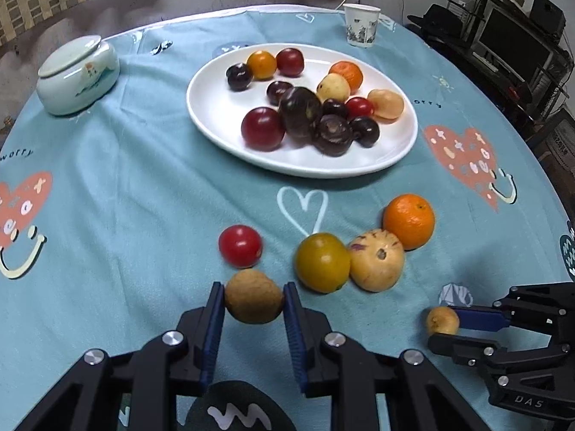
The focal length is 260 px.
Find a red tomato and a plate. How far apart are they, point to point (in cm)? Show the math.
Red tomato: pixel (241, 246), depth ≈ 17.5 cm
Plate: pixel (389, 161), depth ≈ 19.4 cm
Offset in the image plane ≈ 13.8 cm
Depth offset = 19.4 − 17.5 = 1.9 cm
Distance = √(offset in the image plane² + depth offset²) = √(13.8² + 1.9²) = 13.9 cm
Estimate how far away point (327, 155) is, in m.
0.233
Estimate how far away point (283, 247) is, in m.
0.196
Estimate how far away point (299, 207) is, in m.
0.209
